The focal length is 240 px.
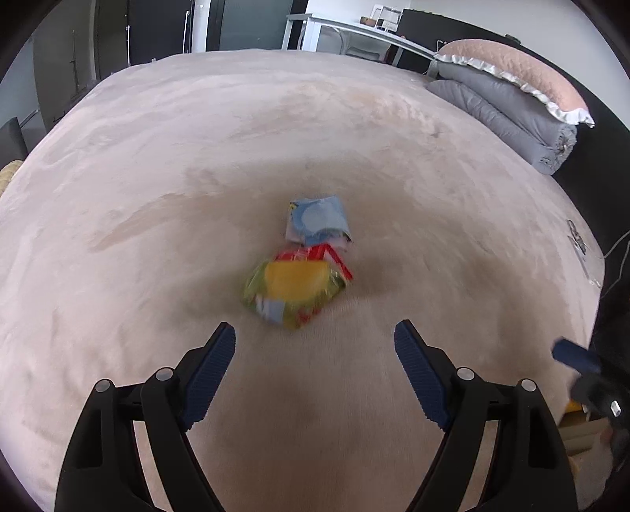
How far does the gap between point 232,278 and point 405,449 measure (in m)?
0.164

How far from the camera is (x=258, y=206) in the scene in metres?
0.201

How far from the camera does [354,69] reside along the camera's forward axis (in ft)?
2.174

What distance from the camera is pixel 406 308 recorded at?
0.574 feet

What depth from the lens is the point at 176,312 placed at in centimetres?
13.7

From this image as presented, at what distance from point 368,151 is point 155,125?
0.311 m

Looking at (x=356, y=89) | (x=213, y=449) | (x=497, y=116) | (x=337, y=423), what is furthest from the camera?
(x=497, y=116)

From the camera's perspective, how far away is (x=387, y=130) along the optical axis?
1.153 ft

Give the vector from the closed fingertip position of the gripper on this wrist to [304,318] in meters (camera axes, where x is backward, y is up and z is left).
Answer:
(-0.019, 0.000, 0.007)

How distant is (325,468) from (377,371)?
0.072 m

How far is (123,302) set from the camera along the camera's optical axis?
0.425 feet

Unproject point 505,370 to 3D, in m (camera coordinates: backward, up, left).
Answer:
(-0.155, -0.097, -0.171)

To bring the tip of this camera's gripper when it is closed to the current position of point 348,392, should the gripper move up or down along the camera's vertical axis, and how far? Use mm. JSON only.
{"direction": "down", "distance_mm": 44}

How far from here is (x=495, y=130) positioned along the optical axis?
635mm

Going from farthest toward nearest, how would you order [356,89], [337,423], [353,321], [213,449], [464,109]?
[464,109] → [356,89] → [353,321] → [337,423] → [213,449]

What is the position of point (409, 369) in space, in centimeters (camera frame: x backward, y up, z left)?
(-9.4, -4.6, -4.1)

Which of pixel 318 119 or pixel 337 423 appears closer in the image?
pixel 337 423

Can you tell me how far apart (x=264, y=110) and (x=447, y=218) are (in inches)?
11.84

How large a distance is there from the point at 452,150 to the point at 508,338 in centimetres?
36.3

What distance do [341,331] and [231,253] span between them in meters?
0.096

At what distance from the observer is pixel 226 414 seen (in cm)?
11.1

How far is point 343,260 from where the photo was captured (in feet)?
0.617

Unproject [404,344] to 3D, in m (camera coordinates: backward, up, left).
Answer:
(-0.102, -0.037, -0.040)

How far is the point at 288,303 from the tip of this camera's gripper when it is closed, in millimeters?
23

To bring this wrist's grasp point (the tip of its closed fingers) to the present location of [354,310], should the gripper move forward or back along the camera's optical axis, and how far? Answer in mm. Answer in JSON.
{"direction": "forward", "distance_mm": 36}

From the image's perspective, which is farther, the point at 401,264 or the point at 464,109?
the point at 464,109

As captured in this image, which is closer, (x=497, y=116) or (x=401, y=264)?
(x=401, y=264)
